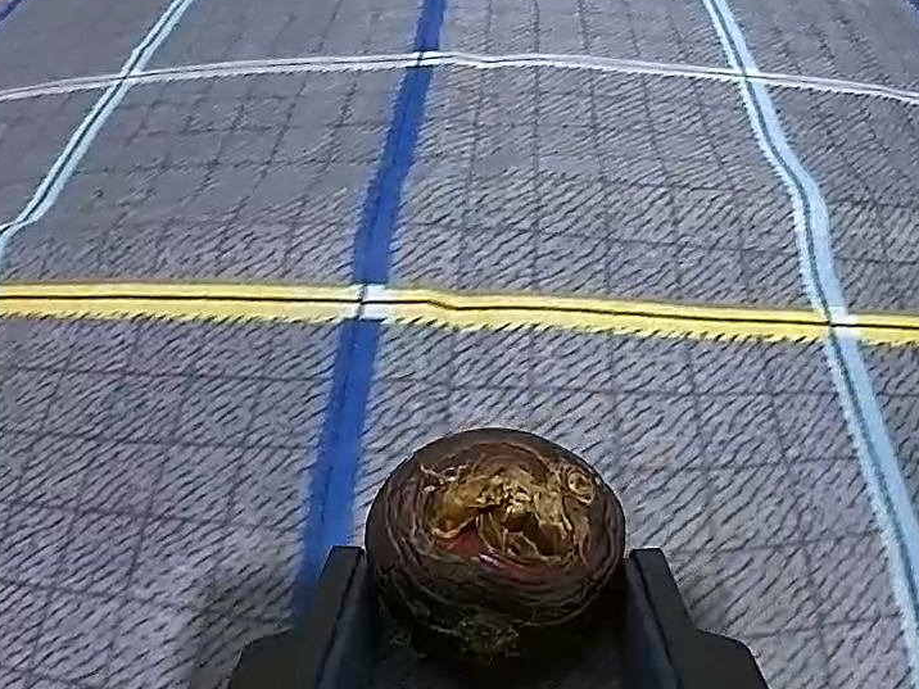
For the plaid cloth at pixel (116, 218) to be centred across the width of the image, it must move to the right.
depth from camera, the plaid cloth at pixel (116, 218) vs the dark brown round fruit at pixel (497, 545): farther
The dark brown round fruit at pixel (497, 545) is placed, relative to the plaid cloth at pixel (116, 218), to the right in this shot.
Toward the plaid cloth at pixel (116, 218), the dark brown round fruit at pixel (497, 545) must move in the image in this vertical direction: up.
